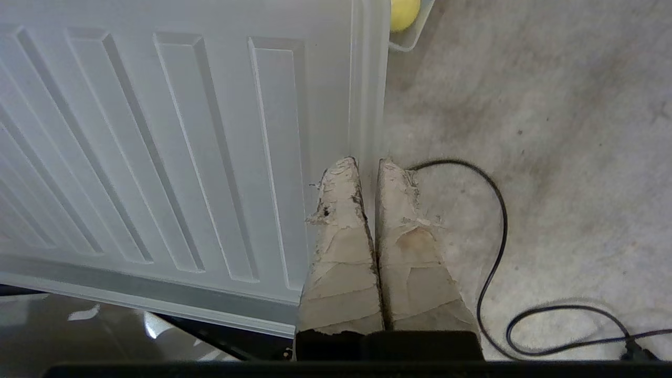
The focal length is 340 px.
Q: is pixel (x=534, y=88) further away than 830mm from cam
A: No
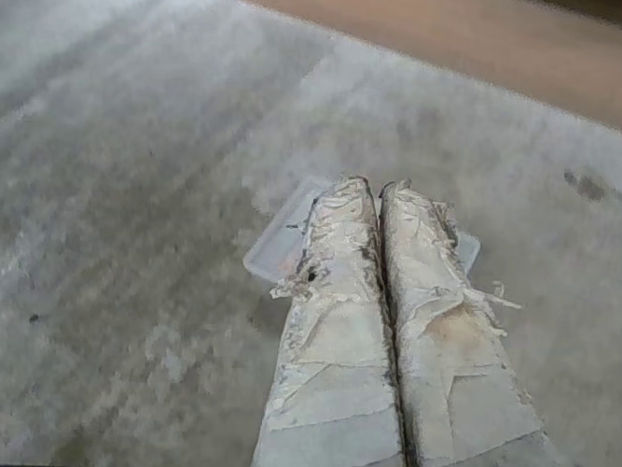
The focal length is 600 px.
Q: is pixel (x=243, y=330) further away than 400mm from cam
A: Yes
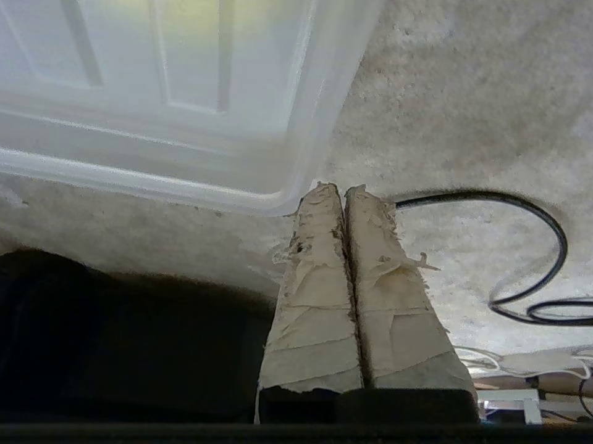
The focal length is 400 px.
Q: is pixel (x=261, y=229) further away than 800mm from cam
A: No
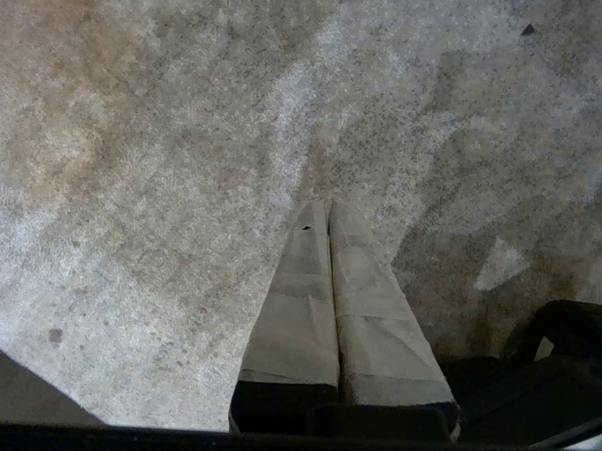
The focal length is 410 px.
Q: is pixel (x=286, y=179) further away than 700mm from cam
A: No
